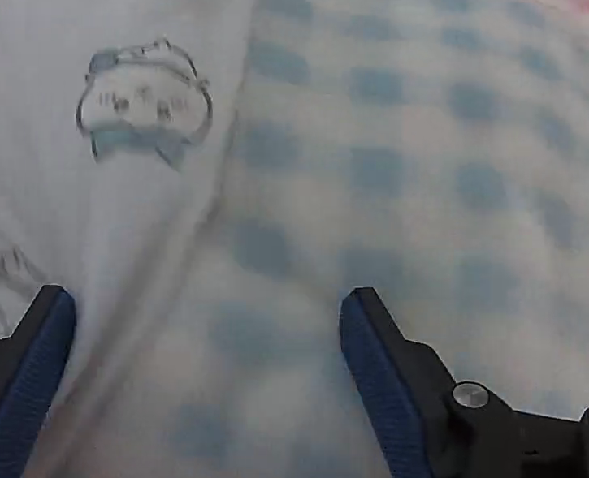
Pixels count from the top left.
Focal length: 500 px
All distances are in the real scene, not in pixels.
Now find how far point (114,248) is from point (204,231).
0.9in.

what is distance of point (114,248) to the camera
4.7in.

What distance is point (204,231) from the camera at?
4.9in.

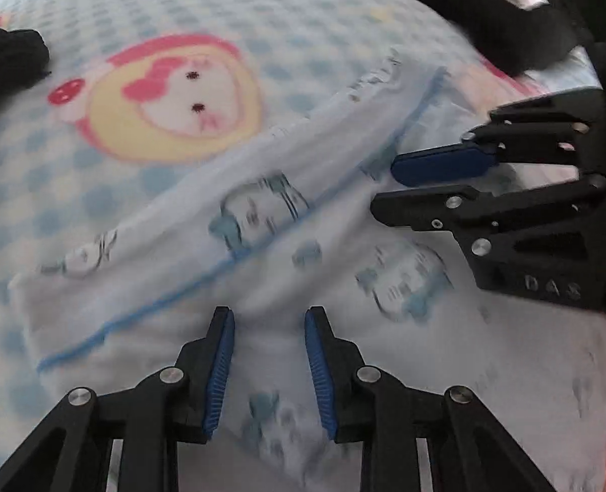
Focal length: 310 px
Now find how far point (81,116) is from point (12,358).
5.5in.

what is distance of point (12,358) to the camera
3.1in.

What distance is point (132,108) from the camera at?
5.7in.

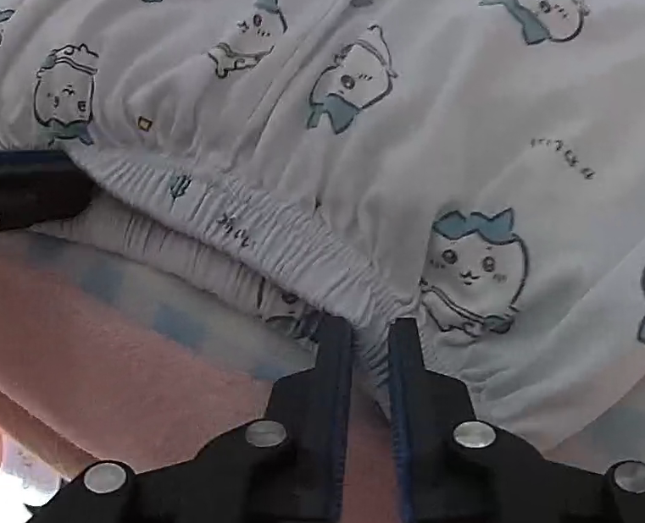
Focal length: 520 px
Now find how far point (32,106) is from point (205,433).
5.2in.

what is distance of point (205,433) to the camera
5.1in.

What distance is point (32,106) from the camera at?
6.5in.

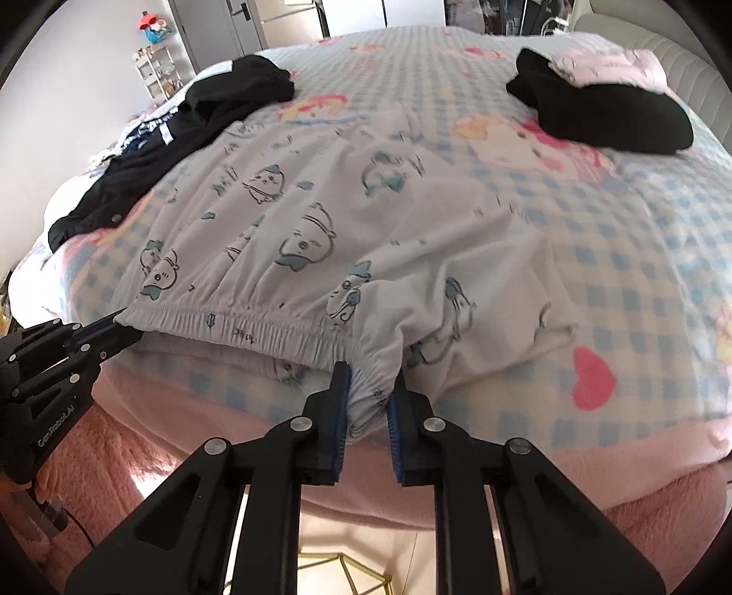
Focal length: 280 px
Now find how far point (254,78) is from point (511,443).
24.0in.

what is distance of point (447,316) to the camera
4.6in.

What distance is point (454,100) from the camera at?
12.2in.

